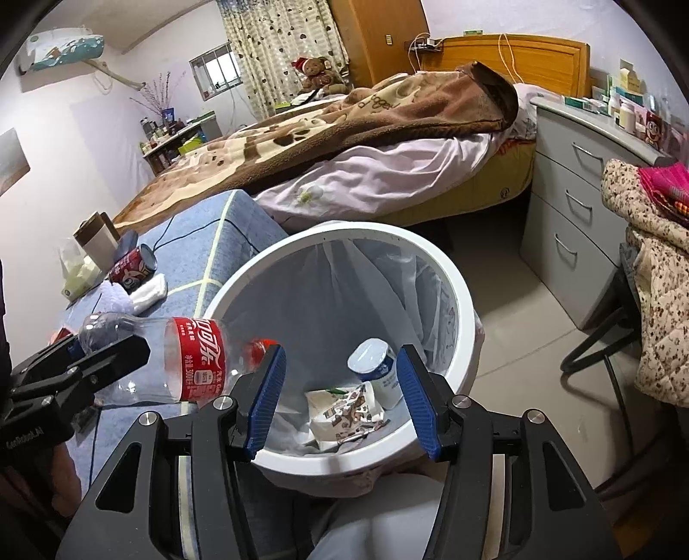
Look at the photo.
Between pixel <306, 63> and pixel <290, 139>, how far is it in m?
1.895 m
If you measured straight from pixel <292, 287> to pixel <416, 384> with a ruler, what would you get in m?
0.233 m
In this picture, how far from the camera is pixel <290, 139> in m?
0.851 m
